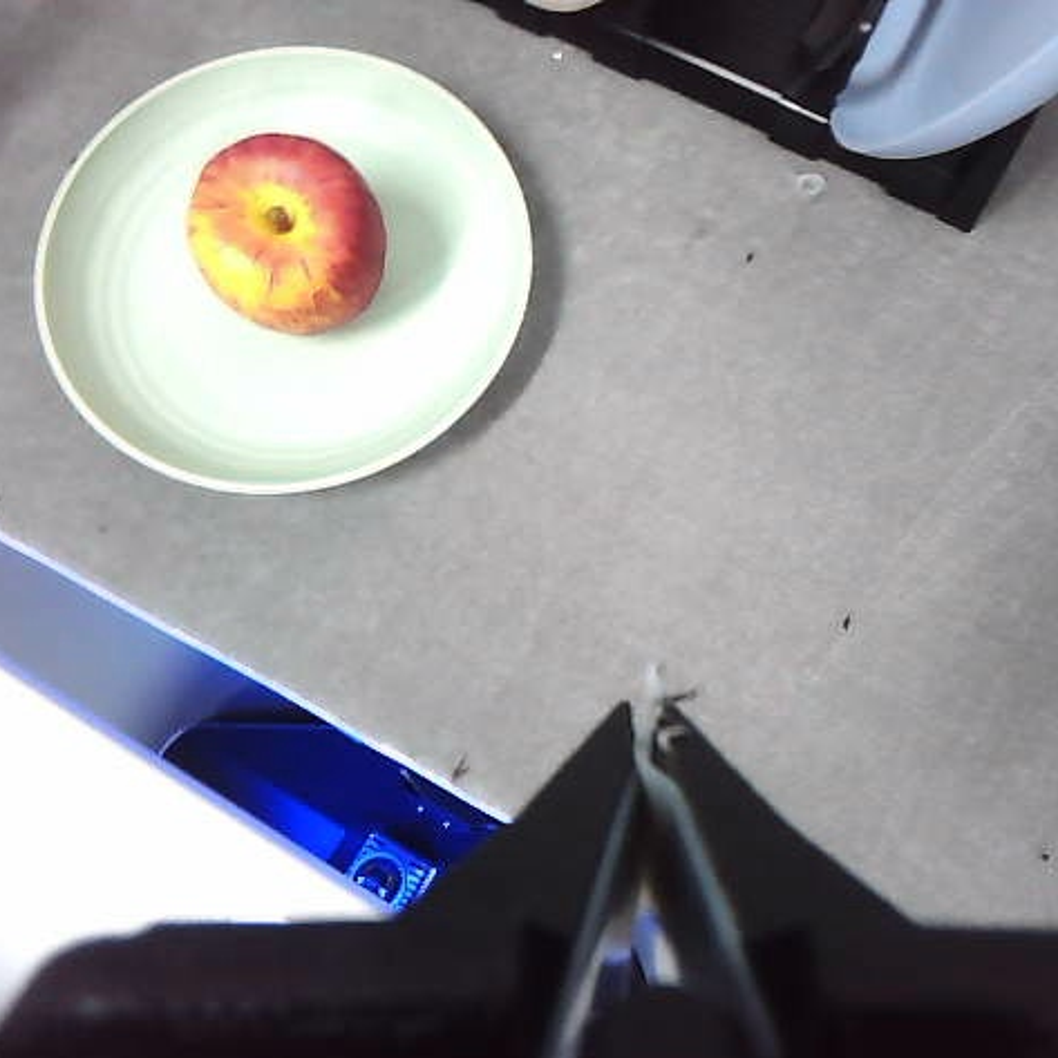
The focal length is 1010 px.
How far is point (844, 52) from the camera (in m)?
0.45
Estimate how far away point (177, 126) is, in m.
0.43
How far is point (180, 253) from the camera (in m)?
0.43
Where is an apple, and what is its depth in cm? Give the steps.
Location: (285, 218)
Opposite edges: (264, 326), (311, 139)
Apparent span = √((311 - 264)² + (326 - 139)²) = 193 px
Real span ≈ 7.1 cm
Depth = focal length × real span / apparent span = 1010 × 7.1 / 193 = 37.2 cm
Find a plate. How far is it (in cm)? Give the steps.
Location: (231, 403)
Opposite edges: (37, 287), (530, 252)
Apparent span = √((530 - 37)² + (287 - 252)²) = 494 px
Real span ≈ 19.6 cm
Depth = focal length × real span / apparent span = 1010 × 19.6 / 494 = 40.1 cm
